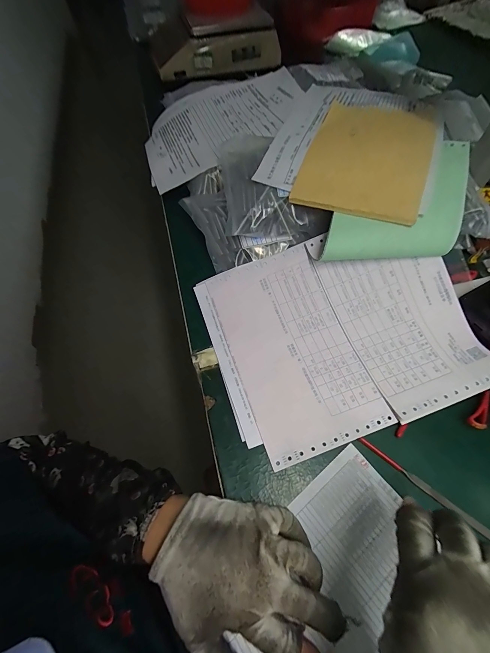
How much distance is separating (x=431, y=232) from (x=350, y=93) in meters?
0.32

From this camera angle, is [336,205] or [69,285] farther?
[69,285]

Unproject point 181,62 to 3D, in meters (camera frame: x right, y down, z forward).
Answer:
(-0.166, -0.691, 0.747)

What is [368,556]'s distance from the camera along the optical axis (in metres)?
0.24

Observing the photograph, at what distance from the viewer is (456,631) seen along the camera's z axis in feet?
0.44

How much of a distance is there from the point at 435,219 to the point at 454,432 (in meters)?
0.27

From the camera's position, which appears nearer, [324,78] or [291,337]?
[291,337]

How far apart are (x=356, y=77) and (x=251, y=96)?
0.29 m

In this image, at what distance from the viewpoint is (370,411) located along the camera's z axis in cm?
30.2

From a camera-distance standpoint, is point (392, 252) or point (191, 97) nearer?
point (392, 252)

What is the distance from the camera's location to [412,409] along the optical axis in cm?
29.4

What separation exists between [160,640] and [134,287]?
1393mm

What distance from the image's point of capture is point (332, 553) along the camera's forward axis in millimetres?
247

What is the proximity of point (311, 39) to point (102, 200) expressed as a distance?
950 millimetres

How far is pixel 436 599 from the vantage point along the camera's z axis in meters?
0.14

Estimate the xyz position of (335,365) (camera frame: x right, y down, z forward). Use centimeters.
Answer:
(10.4, 4.5, 32.8)

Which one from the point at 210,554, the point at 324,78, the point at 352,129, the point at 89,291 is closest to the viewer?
the point at 210,554

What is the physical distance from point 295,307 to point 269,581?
0.865ft

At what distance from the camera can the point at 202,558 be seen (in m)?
0.22

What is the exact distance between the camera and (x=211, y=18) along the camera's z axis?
0.86 metres

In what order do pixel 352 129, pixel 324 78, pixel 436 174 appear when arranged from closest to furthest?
1. pixel 436 174
2. pixel 352 129
3. pixel 324 78

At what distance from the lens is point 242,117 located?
0.53 metres

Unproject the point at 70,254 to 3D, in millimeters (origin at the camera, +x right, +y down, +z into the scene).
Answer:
(-858, -354, 1407)
